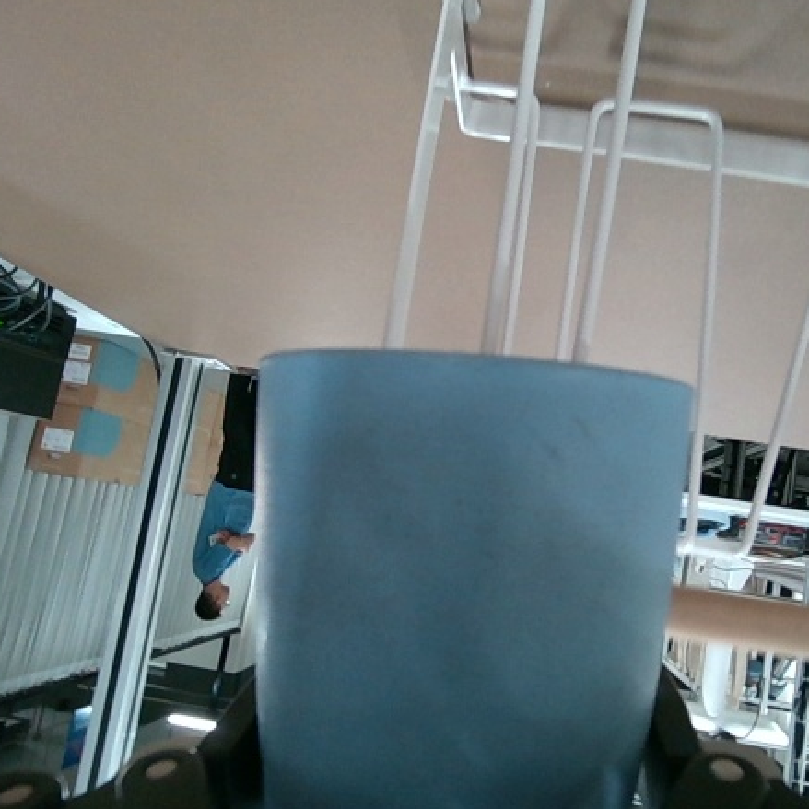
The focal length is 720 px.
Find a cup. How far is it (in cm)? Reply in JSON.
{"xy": [467, 623], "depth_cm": 10.0}
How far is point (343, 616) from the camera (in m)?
0.102
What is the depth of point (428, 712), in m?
0.102
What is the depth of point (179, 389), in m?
0.880
